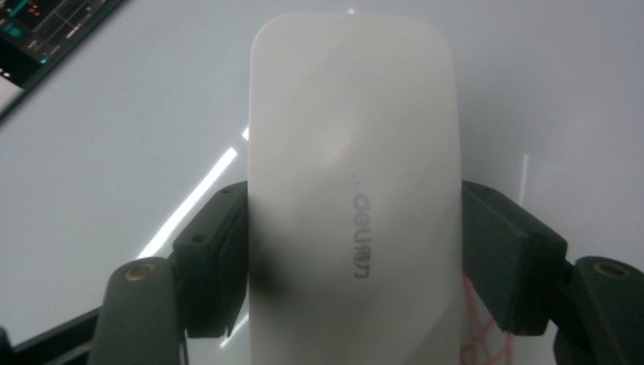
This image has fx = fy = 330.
<question>What's the distance from my viewpoint to the white eraser at 356,198?
[A] 9.1 cm
[B] 2.4 cm
[C] 1.2 cm
[D] 4.6 cm</question>
<answer>A</answer>
<question>Quick check: how far is the white eraser at 356,198 from the surface at 360,330?
[A] 12.2 cm
[B] 3.6 cm
[C] 6.6 cm
[D] 1.9 cm</question>
<answer>B</answer>
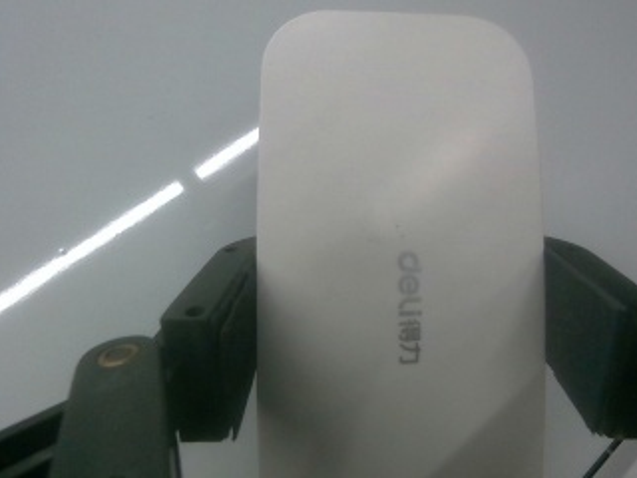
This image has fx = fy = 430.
<question>What's the distance from my viewpoint to the white eraser at 397,247?
[A] 8.9 cm
[B] 2.1 cm
[C] 4.3 cm
[D] 1.0 cm</question>
<answer>A</answer>
<question>Quick check: how far is the white eraser at 397,247 from the surface at 446,291?</question>
<answer>1.4 cm</answer>
